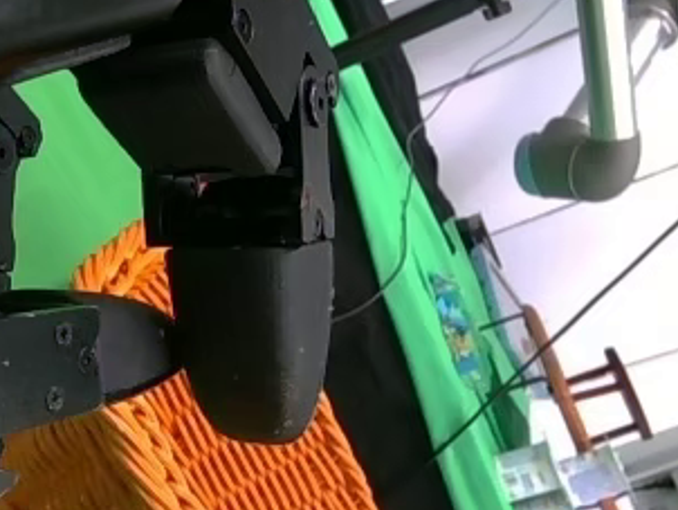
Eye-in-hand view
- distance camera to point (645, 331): 202.1 cm.
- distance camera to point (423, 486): 90.5 cm.
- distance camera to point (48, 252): 39.2 cm.
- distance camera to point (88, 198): 44.9 cm.
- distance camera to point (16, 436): 26.6 cm.
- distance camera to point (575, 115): 153.9 cm.
